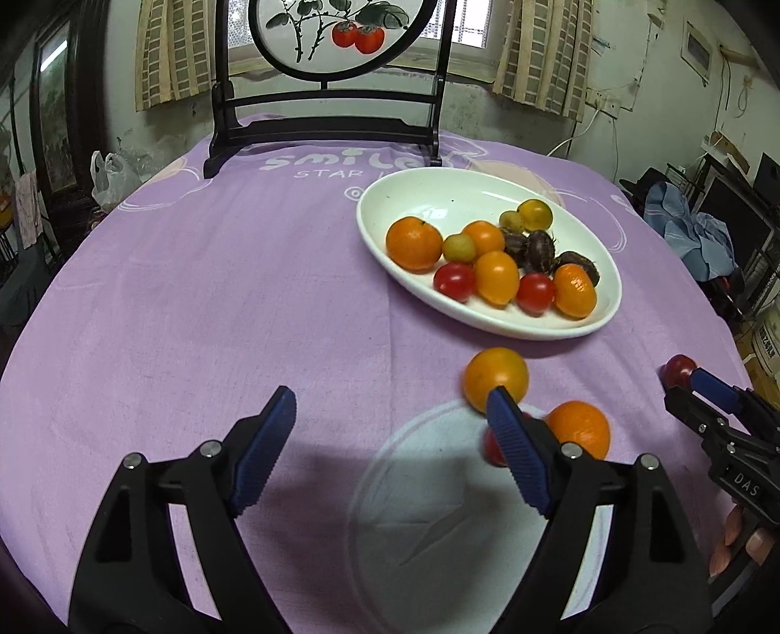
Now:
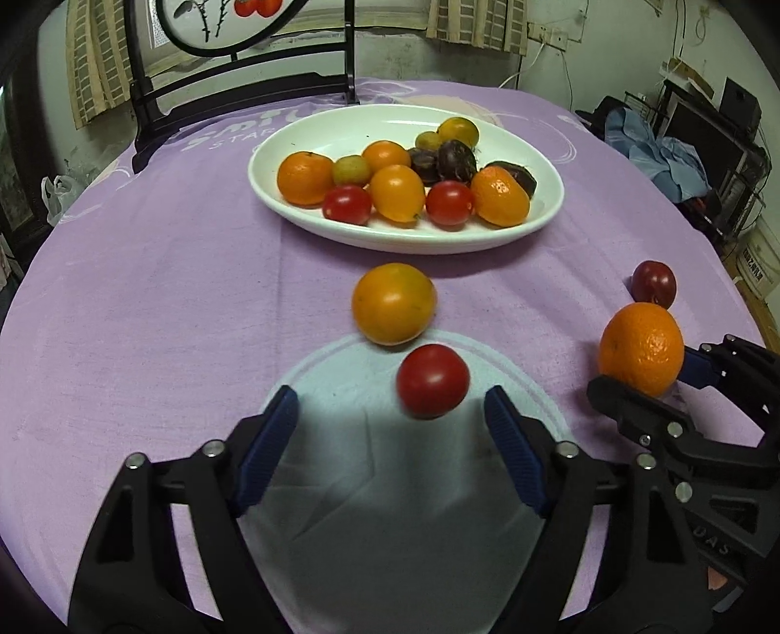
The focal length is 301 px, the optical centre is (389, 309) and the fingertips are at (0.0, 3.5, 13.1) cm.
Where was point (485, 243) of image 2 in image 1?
[562, 334]
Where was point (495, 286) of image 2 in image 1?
[563, 369]
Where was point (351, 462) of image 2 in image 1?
[450, 505]
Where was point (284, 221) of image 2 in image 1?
[391, 281]
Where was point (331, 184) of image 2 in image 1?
[439, 256]
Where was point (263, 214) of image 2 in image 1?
[367, 267]
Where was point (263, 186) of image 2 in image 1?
[375, 242]
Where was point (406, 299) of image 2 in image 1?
[512, 380]
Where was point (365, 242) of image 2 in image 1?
[467, 318]
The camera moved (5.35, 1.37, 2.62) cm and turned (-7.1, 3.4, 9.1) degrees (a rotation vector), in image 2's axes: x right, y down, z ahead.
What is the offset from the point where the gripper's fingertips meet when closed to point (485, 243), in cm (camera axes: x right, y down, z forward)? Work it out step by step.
Same point in image 1: (562, 334)
Lens distortion: too large to triangulate
Depth ≈ 14.8 cm
Right of the camera ≈ 4.9 cm
Down from the camera ≈ -3.5 cm
From the fingertips = (right, down, depth) - fingertips = (4.9, -3.5, 14.8) - (0.0, 3.5, 13.1) = (4.9, -7.0, 1.7) cm
Between the fingers? no
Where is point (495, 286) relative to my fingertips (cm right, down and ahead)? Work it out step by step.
Same point in image 1: (563, 369)
Lens distortion: too large to triangulate
Depth ≈ 17.0 cm
Right of the camera ≈ 6.2 cm
Down from the camera ≈ -1.4 cm
From the fingertips = (right, down, depth) - fingertips = (6.2, -1.4, 17.0) - (0.0, 3.5, 13.1) = (6.2, -4.9, 3.9) cm
Between the fingers? no
